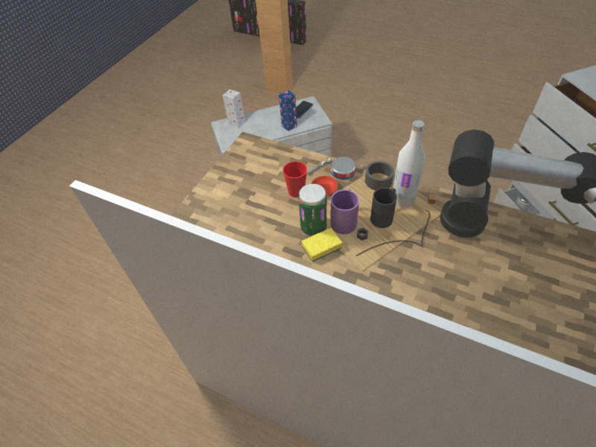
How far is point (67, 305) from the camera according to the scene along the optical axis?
231.8cm

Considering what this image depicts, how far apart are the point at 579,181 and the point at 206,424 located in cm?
168.9

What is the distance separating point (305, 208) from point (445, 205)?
1.463ft

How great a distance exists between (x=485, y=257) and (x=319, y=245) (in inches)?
18.87

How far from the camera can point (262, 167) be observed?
1543 mm

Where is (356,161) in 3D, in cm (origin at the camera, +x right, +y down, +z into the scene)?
(39.0, -41.5, 291.6)

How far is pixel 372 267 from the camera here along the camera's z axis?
49.48 inches

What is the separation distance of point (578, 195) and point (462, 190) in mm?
360

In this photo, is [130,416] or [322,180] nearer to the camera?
[322,180]

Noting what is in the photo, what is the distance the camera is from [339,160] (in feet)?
4.911

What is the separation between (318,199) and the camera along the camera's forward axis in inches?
48.24

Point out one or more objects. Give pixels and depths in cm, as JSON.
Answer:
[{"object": "cup", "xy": [295, 171], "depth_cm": 143.4}, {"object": "bowl", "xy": [326, 183], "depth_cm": 146.9}, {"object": "bottle", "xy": [410, 167], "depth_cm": 125.8}]

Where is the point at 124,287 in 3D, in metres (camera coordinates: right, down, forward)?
(-0.943, 0.349, 2.370)

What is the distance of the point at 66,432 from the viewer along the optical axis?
1.909 m

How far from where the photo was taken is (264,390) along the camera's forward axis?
62.69 inches

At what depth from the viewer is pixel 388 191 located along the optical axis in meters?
1.306

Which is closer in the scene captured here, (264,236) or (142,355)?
(264,236)

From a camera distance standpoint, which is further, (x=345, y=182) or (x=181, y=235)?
(x=345, y=182)
